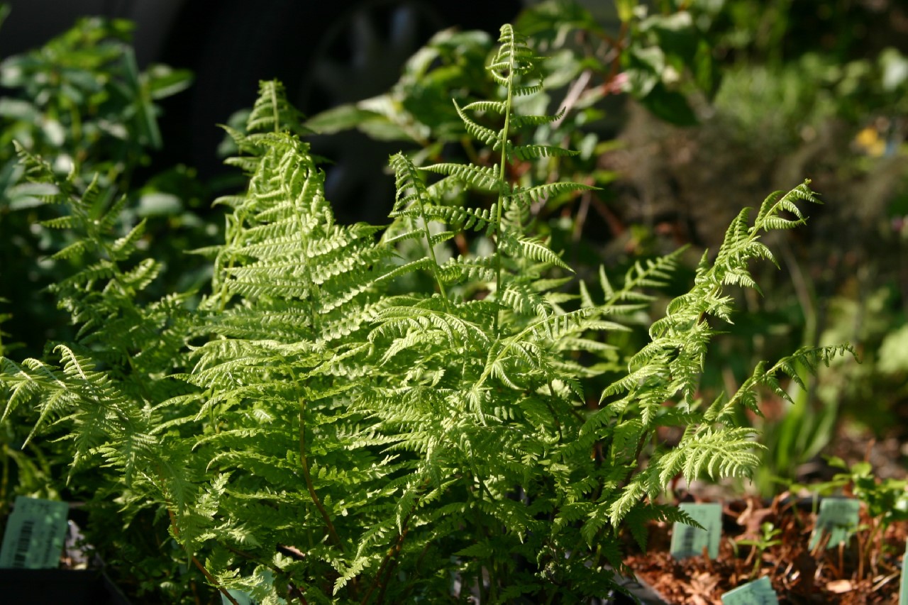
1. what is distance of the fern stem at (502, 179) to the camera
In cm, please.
116 cm
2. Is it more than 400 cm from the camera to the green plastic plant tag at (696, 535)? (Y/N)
N
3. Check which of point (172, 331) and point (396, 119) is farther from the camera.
point (396, 119)
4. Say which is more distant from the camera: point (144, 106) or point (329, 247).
point (144, 106)
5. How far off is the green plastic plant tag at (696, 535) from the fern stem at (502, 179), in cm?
53 cm
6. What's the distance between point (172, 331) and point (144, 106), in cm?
78 cm
